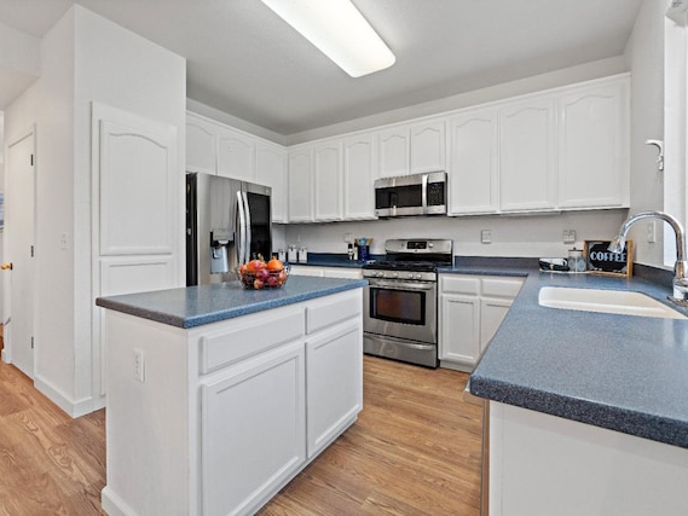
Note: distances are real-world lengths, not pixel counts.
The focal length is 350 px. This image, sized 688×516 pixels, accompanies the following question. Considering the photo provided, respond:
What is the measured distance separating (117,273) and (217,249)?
0.80 meters

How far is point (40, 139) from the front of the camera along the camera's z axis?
8.61 feet

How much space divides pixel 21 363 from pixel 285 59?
3.41 meters

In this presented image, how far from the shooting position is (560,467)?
55 cm

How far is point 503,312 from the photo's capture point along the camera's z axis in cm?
284

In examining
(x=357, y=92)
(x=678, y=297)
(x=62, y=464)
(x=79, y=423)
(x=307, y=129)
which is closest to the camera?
(x=678, y=297)

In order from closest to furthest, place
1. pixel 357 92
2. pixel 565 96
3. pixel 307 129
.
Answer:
1. pixel 565 96
2. pixel 357 92
3. pixel 307 129

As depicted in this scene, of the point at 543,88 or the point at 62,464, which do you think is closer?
the point at 62,464

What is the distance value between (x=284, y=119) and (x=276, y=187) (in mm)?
833

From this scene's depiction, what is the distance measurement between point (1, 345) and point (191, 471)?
158 inches

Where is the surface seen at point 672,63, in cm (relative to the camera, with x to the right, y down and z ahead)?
(159, -94, 169)

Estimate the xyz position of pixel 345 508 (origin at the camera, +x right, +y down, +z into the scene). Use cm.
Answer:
(1, 106, 149)

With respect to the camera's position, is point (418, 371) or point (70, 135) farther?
point (418, 371)

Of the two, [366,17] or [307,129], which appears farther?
[307,129]

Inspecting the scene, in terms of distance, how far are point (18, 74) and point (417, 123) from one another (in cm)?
324

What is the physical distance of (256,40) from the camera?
261cm

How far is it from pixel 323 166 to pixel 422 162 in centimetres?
123

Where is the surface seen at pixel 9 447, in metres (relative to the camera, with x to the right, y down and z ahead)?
(-1.83, 1.04, 1.92)

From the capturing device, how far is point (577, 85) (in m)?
2.76

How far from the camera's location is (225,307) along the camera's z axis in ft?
4.33

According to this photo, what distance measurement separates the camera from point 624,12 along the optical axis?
2331 millimetres

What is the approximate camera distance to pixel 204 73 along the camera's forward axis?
10.2 ft

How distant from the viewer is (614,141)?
264cm
